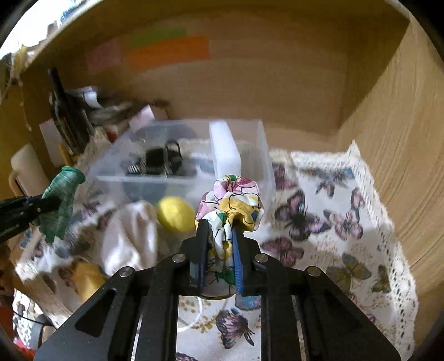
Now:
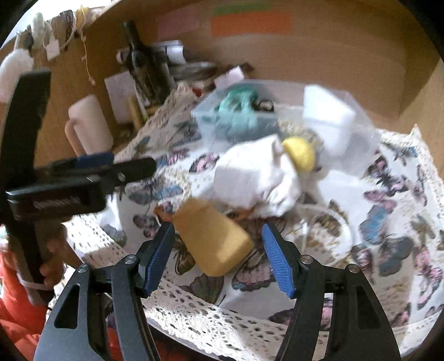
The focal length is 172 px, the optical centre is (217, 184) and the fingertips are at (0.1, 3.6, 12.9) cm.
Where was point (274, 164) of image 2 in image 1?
[137, 236]
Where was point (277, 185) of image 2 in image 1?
[125, 262]
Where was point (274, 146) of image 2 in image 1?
[138, 215]
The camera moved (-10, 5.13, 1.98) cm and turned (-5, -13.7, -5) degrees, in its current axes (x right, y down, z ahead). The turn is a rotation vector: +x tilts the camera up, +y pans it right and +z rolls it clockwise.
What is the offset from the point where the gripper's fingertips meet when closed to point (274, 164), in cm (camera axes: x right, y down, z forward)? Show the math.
Match in image 1: (137, 236)
Lens distortion: too large to triangulate
Estimated depth ~ 14.7 cm
Right of the camera ~ 5.1 cm
Down from the camera ~ -1.7 cm
From the fingertips = (right, down, depth) - fingertips = (5.1, -1.7, 14.7) - (0.1, 3.6, 12.9) = (5.0, -5.3, 1.8) cm
If I closed now, would that point be between the fingertips? no
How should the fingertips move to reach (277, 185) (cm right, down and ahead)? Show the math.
Match in image 1: (125, 262)
Lens distortion: too large to triangulate
Estimated depth ~ 12.8 cm
Right of the camera = (x - centre x) * depth / focal length = (277 - 217) * 12.8 / 172 = 4.5 cm
Down from the camera = (y - centre y) * depth / focal length = (185 - 184) * 12.8 / 172 = 0.1 cm
From the fingertips = (right, down, depth) - fingertips = (4.5, 0.1, 12.8) - (0.1, 3.6, 12.9) = (4.4, -3.5, -0.1) cm
If I closed now, would that point be between the fingertips? no
